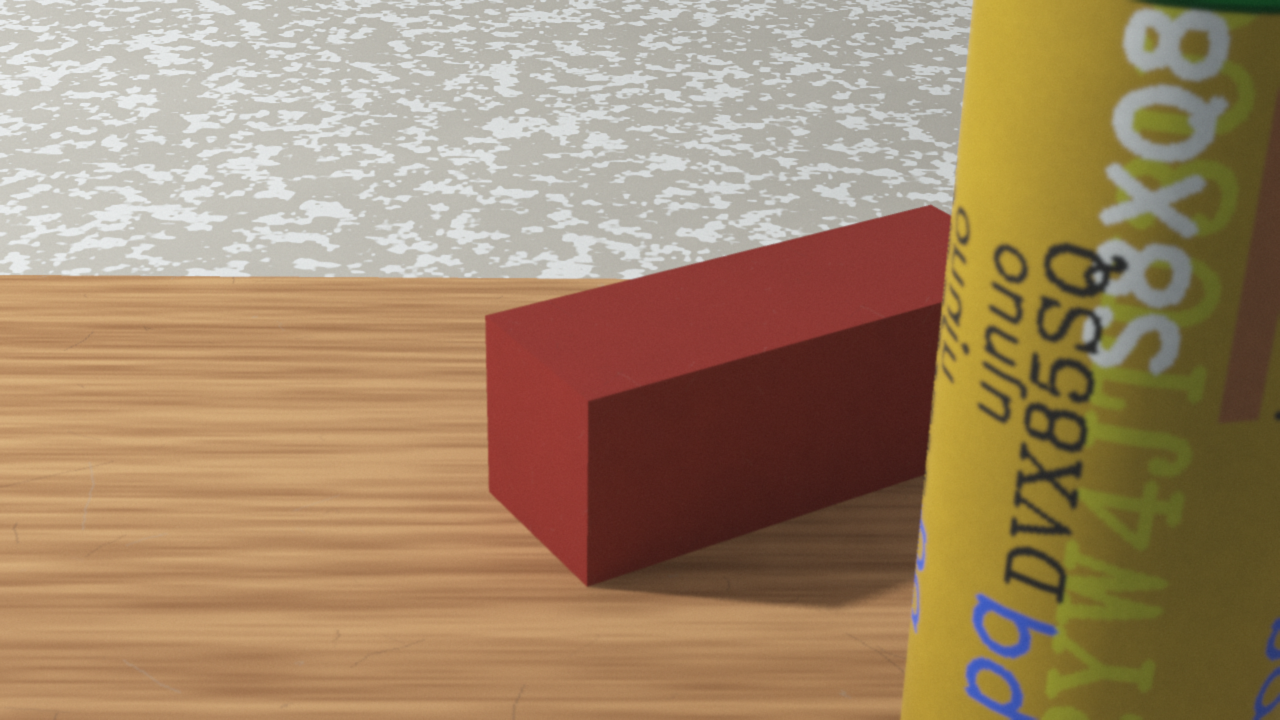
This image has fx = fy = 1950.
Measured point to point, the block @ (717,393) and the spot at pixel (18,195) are 23 cm apart.
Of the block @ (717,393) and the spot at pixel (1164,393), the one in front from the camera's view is the spot at pixel (1164,393).
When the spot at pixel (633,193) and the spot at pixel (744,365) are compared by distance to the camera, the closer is the spot at pixel (744,365).
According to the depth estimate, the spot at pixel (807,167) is 51 cm from the camera.
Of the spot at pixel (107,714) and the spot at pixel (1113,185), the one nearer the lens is the spot at pixel (1113,185).
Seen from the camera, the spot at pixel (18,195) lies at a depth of 48 cm.
